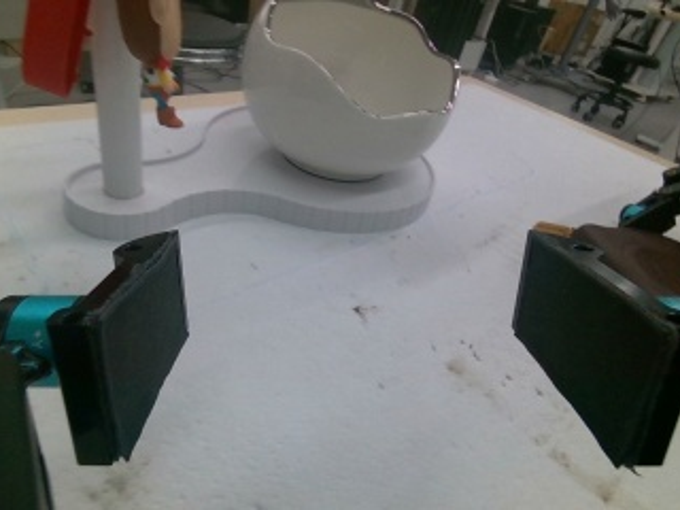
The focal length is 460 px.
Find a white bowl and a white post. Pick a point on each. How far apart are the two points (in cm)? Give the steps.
White bowl: at (364, 130), depth ≈ 25.5 cm
White post: at (117, 81), depth ≈ 21.0 cm
Offset in the image plane ≈ 11.8 cm
Depth offset = 25.5 - 21.0 = 4.5 cm
Total distance = √(offset in the image plane² + depth offset²) = √(11.8² + 4.5²) = 12.6 cm
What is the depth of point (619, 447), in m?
0.074
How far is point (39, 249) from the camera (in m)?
0.218
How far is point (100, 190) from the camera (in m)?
0.245
